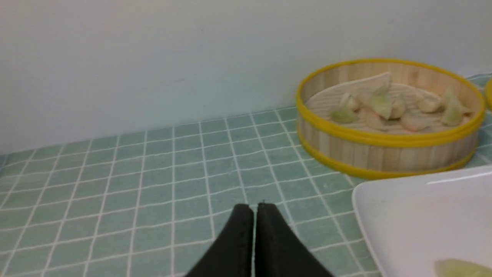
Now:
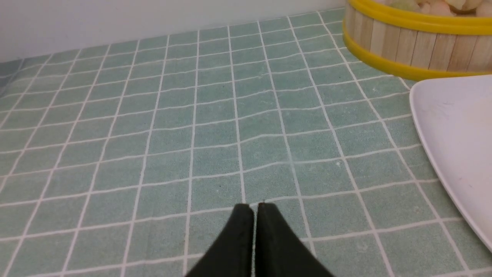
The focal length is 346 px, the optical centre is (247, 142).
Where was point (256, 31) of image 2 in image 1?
[224, 128]
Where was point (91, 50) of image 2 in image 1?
[73, 145]
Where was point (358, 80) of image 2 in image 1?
[312, 177]
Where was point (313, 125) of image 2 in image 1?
hidden
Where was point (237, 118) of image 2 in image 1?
[212, 214]
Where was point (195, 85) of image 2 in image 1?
[172, 181]
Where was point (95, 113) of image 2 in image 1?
[81, 212]
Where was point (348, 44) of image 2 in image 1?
[302, 143]
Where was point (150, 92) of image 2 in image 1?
[132, 189]
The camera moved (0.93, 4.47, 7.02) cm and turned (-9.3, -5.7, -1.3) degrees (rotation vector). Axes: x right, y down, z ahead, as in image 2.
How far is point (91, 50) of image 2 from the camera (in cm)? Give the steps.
In image 1: (73, 145)
Lens distortion: small
Corrected for the turn = (73, 145) rotated by (9.3, 5.7, 1.3) degrees = (113, 86)
Disparity in y = 86 - 50 = 36 px
Pixels from centre = 86 - 142 = -56 px
Depth = (focal length * move down - pixels from centre * move ahead) / disparity = (346 * 4.47 - (-56) * 7.02) / 36 = (1546.62 - (-393.12)) / 36 = 1939.74 / 36 = 53.9 cm
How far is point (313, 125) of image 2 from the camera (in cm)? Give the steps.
In image 1: hidden, so can't triangulate
Estimated depth ~ 35.4 cm
